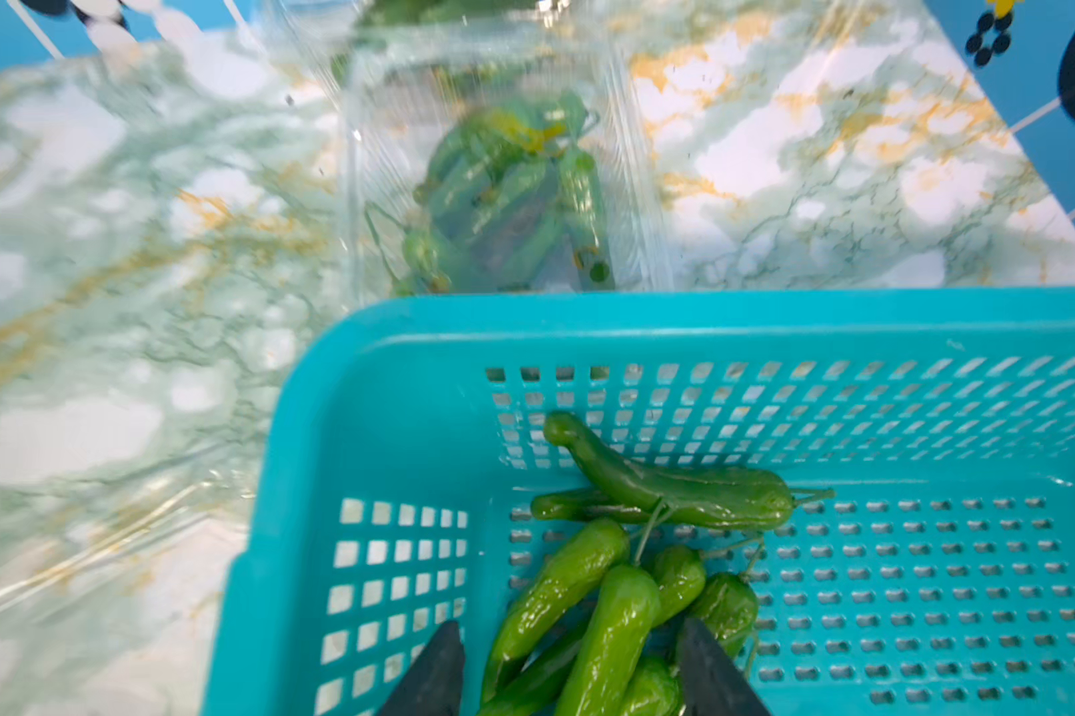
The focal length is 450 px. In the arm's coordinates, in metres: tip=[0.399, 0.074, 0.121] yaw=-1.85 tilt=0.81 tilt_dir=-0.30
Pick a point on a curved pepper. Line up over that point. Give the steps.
Curved pepper: pixel (621, 623)
Going straight down, the gripper lands at: (556, 615)
Gap right in the picture ≈ 0.019 m
Gap up in the picture ≈ 0.000 m
Picture right, in the arm's axes = (cos(yaw), sin(yaw)) = (cos(-1.85), sin(-1.85)) = (-0.276, -0.961)
Picture up, in the arm's axes = (-sin(yaw), cos(yaw)) = (0.961, -0.276)
Move = gap right * picture right + gap up * picture up = 0.019 * (-0.276, -0.961) + 0.000 * (0.961, -0.276) = (-0.005, -0.018) m
Target = tip + move = (0.399, 0.074) + (-0.005, -0.018) = (0.394, 0.056) m
Length of the move = sqrt((-0.005)^2 + (-0.018)^2) = 0.019 m
Lined up before moving (within 0.02 m)? 0.019 < 0.02, so yes
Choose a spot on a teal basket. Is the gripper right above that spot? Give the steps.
Teal basket: pixel (963, 664)
Going straight down, the gripper lands at: (556, 615)
Gap right in the picture ≈ 0.171 m
Gap up in the picture ≈ -0.022 m
Picture right, in the arm's axes = (cos(yaw), sin(yaw)) = (cos(-1.85), sin(-1.85)) = (-0.276, -0.961)
Picture up, in the arm's axes = (-sin(yaw), cos(yaw)) = (0.961, -0.276)
Move = gap right * picture right + gap up * picture up = 0.171 * (-0.276, -0.961) + (-0.022) * (0.961, -0.276) = (-0.068, -0.158) m
Target = tip + move = (0.399, 0.074) + (-0.068, -0.158) = (0.331, -0.084) m
Length of the move = sqrt((-0.068)^2 + (-0.158)^2) = 0.172 m
Lined up (within 0.02 m)? 0.172 >= 0.02, so no
